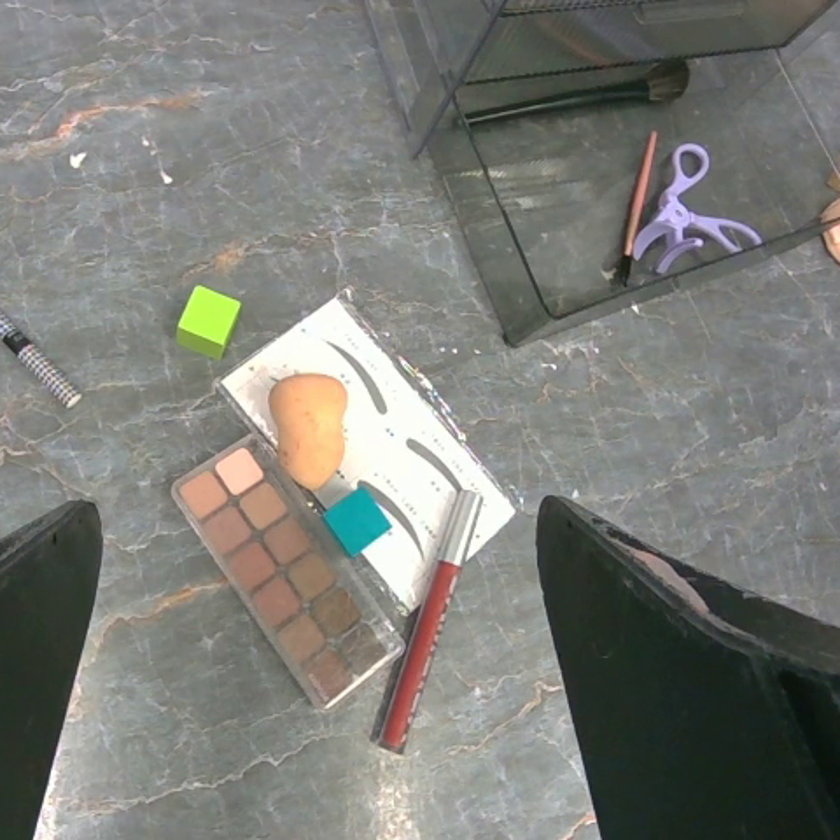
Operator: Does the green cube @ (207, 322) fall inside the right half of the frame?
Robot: no
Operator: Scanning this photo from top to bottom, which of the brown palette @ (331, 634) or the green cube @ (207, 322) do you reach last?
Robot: the brown palette
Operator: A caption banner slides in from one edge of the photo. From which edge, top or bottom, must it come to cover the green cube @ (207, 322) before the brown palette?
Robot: top
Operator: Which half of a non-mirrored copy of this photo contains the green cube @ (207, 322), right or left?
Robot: left
